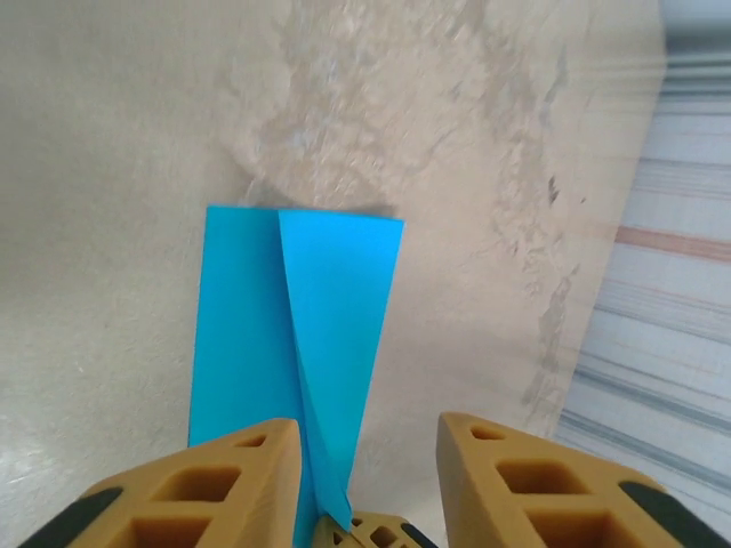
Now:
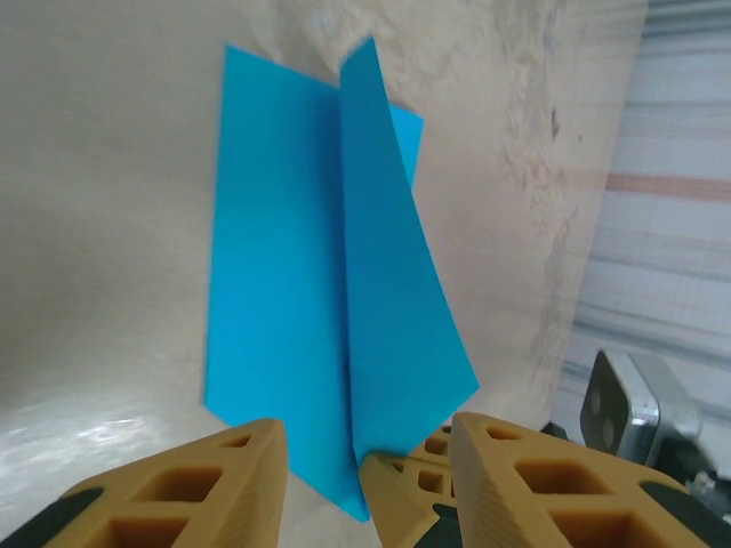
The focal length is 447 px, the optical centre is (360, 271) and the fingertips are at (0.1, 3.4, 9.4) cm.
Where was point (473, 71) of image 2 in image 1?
[459, 157]
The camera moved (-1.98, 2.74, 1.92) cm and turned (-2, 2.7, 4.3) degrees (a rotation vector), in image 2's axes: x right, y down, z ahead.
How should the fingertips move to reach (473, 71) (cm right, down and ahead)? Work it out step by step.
Same point in image 1: (459, 157)
Lens distortion: small
Corrected for the turn = (459, 157) rotated by (2, -2.7, -4.3) degrees = (429, 135)
Shift in y = 135 − 71 = 64 px
Pixels from centre = 135 − 271 = -136 px
Depth = (focal length × move down − pixels from centre × move ahead) ÷ shift = (447 × 2.74 − (-136) × 1.92) ÷ 64 = (1224.78 − (-261.12)) ÷ 64 = 1485.9 ÷ 64 = 23.2 cm
Right of the camera = (x − centre x) × depth ÷ focal length = (473 − 360) × 23.2 ÷ 447 = 5.9 cm
Down from the camera = (y − centre y) × depth ÷ focal length = (71 − 271) × 23.2 ÷ 447 = -10.4 cm
Offset = (right, down, depth) − fingertips = (5.9, -10.4, 23.2) − (0.1, 3.4, 9.4) = (5.8, -13.8, 13.8) cm
If I closed now, would that point be between the fingertips? no
